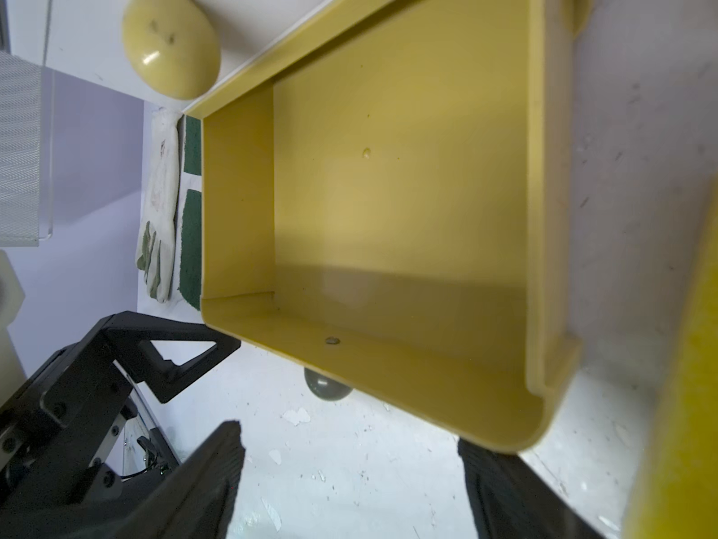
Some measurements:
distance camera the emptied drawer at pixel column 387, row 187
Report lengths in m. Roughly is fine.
about 0.16 meters
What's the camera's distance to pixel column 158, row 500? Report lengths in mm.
about 63 millimeters
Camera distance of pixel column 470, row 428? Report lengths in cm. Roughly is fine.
about 8 centimeters
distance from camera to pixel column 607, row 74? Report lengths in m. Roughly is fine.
about 0.11 meters
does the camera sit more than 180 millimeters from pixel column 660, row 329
nope
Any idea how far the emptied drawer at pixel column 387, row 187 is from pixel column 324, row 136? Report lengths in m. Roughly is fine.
about 0.06 meters
